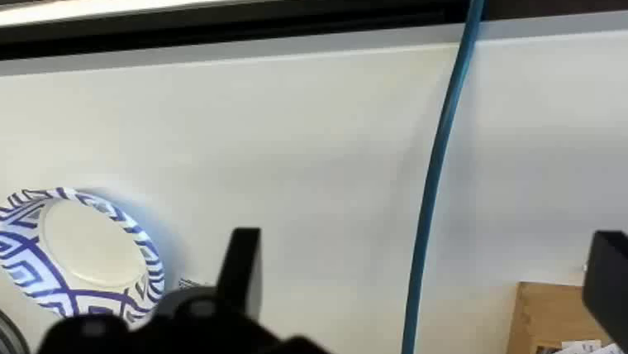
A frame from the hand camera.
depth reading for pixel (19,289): 53.2 cm
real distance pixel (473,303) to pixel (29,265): 38.5 cm
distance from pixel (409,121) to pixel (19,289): 37.1 cm
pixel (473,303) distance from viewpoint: 49.8 cm
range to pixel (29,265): 53.2 cm
